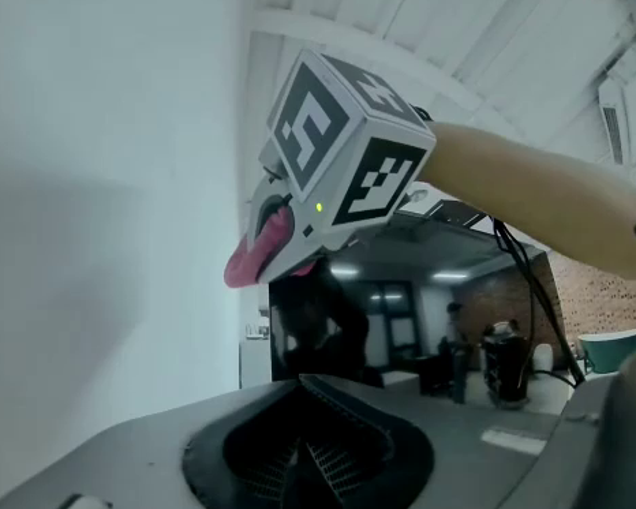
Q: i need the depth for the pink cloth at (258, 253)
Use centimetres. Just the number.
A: 19.7
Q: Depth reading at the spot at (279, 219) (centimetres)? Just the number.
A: 19.0
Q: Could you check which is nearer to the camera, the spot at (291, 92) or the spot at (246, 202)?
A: spot at (291, 92)
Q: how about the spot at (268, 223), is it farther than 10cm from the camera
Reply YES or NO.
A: YES
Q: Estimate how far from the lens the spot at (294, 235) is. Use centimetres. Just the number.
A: 17.7
